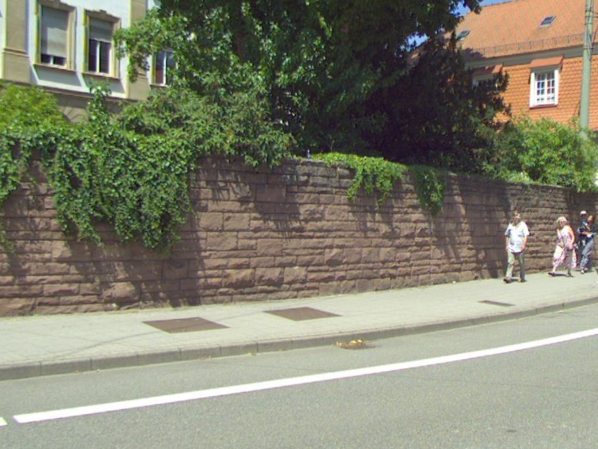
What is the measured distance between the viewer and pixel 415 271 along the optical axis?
14.9 m

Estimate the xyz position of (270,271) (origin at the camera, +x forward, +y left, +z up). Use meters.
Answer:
(12.29, 0.47, -0.76)

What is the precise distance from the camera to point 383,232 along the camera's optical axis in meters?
14.1

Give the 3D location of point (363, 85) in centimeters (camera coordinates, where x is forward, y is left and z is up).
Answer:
(1451, -131, 272)

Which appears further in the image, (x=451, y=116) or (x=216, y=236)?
(x=451, y=116)

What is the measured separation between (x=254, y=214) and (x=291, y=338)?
3336 mm

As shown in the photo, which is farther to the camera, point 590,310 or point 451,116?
point 451,116

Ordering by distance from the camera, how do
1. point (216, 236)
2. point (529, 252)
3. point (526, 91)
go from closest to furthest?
point (216, 236) < point (529, 252) < point (526, 91)

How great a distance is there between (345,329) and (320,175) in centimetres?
381

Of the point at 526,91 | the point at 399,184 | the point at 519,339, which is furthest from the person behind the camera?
the point at 526,91

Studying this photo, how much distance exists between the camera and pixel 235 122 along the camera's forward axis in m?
11.7

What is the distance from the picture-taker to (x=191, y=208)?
37.1ft

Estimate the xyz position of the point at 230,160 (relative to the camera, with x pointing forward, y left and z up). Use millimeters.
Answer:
(11721, 1096, 1001)

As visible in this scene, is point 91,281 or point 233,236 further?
point 233,236

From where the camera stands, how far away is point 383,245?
14.1 metres

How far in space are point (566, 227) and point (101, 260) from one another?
12.3 metres

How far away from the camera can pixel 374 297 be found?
12.9 metres

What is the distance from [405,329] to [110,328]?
410 centimetres

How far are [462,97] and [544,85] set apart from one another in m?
9.47

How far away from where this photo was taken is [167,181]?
422 inches

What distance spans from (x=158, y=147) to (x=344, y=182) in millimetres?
3859

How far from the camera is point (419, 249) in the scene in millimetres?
14971

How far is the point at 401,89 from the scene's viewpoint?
18.4 meters
